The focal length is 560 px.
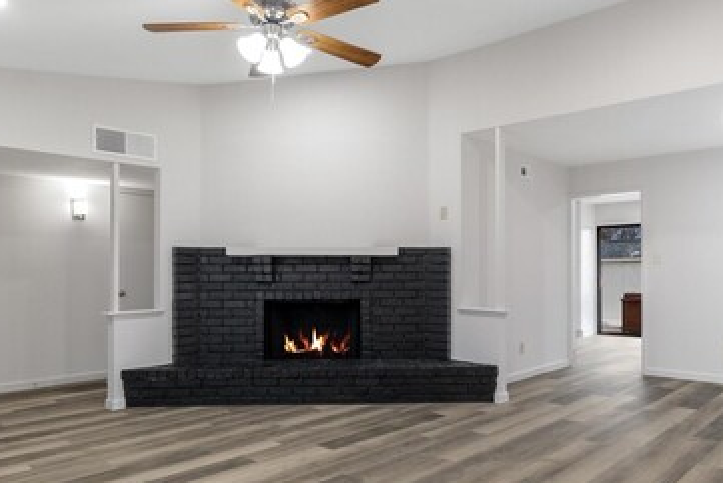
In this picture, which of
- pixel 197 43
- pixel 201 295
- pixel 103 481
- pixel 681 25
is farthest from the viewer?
pixel 201 295

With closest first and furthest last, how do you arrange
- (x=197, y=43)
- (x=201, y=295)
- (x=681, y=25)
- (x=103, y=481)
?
1. (x=103, y=481)
2. (x=681, y=25)
3. (x=197, y=43)
4. (x=201, y=295)

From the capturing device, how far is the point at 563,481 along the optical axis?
111 inches

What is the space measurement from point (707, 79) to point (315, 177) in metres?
3.27

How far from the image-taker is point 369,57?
3.55 metres

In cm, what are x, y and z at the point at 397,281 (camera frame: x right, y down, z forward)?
(34, 38, 514)

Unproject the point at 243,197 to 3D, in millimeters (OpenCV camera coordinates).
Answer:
(-1112, -408, 5413)

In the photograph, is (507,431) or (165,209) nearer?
(507,431)

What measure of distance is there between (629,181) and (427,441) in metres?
3.98

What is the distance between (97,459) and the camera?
11.3 ft

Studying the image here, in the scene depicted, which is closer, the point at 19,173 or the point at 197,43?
the point at 197,43

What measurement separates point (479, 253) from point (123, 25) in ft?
11.2

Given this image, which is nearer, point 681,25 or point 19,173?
point 681,25

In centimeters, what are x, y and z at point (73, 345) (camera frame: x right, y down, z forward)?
(-308, 113, 613)

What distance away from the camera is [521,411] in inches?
168

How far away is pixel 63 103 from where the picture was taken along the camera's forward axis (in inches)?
189

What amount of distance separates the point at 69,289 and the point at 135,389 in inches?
76.7

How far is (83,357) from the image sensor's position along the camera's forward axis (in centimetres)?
619

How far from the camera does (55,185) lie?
6.06 m

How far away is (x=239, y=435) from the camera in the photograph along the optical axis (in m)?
3.83

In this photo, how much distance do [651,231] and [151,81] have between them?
518cm

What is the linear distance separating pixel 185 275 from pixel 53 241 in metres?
1.83

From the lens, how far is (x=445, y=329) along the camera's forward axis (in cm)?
506
